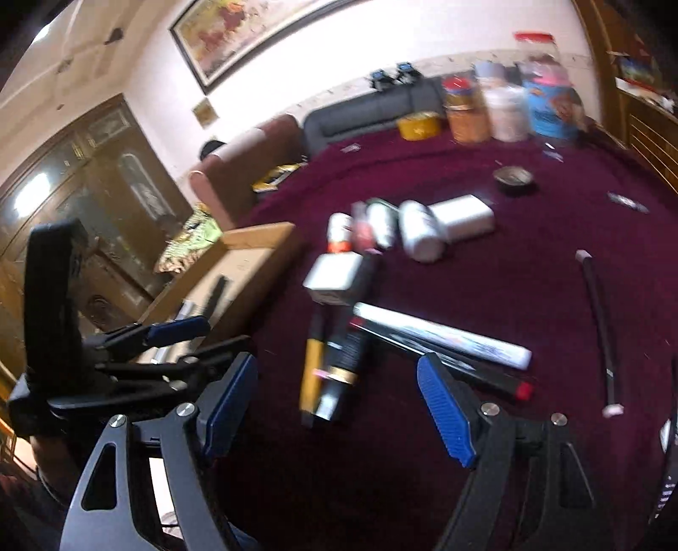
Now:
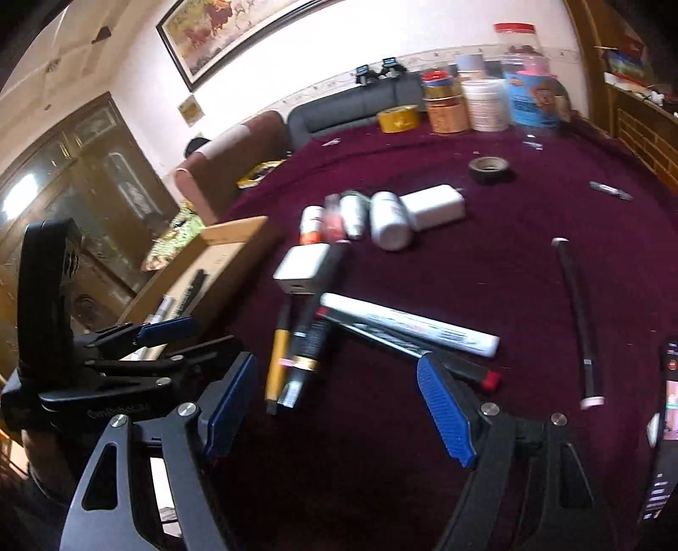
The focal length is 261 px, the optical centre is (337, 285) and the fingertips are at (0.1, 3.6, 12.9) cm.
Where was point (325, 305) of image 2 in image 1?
[359, 316]
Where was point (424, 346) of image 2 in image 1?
[461, 358]
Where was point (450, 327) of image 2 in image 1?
[485, 340]
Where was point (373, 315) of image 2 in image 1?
[409, 327]
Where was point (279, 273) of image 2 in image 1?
[310, 281]
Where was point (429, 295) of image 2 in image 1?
[463, 307]
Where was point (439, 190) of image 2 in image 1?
[467, 201]
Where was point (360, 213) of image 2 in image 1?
[390, 223]
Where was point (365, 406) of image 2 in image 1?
[403, 418]
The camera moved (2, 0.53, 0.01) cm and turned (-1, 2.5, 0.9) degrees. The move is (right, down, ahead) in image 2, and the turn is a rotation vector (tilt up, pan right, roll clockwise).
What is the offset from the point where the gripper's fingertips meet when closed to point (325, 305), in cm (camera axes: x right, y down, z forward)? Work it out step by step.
In image 1: (359, 316)
Lens distortion: small
Corrected for the turn = (359, 316) rotated by (1, -2.5, -0.9) degrees = (348, 311)
Shift in x = 348 - 325 = 23 px
Pixels from centre = 348 - 337 = 11 px
Depth = (focal length · move right - pixels from centre · move ahead) / shift = (261 · 2 - 11 · 0.01) / 23 = (522 - 0.11) / 23 = 521.89 / 23 = 22.7 cm
Right of the camera = (x - centre x) · depth / focal length = (325 - 337) · 22.7 / 261 = -1.0 cm
Down from the camera = (y - centre y) · depth / focal length = (305 - 285) · 22.7 / 261 = 1.7 cm
Offset = (right, down, depth) - fingertips = (-1.0, 1.7, 22.7) - (0.1, 3.6, 12.9) = (-1.1, -1.9, 9.8) cm
Between the fingers? no
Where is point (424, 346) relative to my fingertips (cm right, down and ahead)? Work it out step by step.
In image 1: (461, 358)
Lens distortion: too large to triangulate
Depth ≈ 15.9 cm
Right of the camera ≈ 5.6 cm
Down from the camera ≈ 3.9 cm
Offset = (right, down, depth) - fingertips = (5.6, 3.9, 15.9) - (0.1, 3.6, 12.9) = (5.5, 0.3, 3.0) cm
Between the fingers? no
